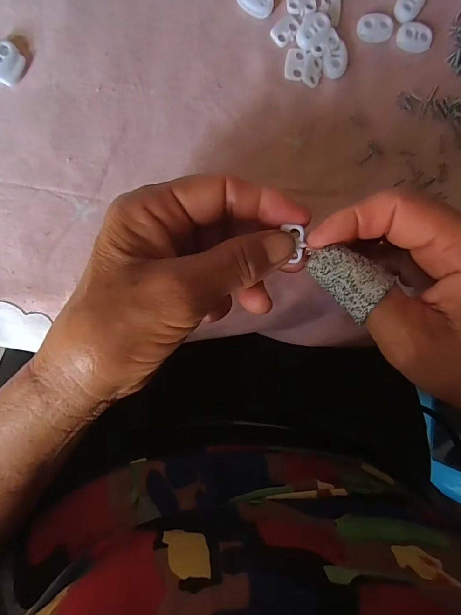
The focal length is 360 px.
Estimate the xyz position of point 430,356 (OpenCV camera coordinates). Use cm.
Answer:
(8.8, 2.2, 15.8)

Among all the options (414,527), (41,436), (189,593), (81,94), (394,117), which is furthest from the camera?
(394,117)

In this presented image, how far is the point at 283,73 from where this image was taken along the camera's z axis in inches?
8.91

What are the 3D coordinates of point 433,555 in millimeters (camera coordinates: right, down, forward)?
(96, 117, 167)

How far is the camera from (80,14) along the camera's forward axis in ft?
0.688

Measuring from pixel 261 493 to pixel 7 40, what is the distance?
28.1 cm

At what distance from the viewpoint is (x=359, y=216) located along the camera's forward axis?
0.537 feet

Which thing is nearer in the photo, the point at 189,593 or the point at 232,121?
the point at 189,593

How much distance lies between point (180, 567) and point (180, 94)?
24.4 centimetres

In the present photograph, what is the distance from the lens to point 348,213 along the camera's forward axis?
0.164 metres

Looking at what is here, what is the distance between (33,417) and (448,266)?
0.183 m

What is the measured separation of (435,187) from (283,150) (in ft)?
0.346

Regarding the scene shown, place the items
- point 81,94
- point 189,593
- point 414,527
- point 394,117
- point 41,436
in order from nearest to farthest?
point 189,593
point 41,436
point 414,527
point 81,94
point 394,117

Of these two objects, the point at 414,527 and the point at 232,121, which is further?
the point at 232,121

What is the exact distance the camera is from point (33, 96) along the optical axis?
20.7cm

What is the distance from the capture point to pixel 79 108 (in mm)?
210

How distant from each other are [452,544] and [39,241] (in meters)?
0.274

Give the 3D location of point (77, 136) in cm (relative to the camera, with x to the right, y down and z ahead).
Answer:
(-8.7, -9.7, 20.9)

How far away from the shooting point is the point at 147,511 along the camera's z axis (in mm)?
190

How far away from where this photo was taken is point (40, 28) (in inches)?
8.15

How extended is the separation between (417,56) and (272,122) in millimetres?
104

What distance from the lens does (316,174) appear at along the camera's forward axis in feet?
0.761

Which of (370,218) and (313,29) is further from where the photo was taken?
(313,29)
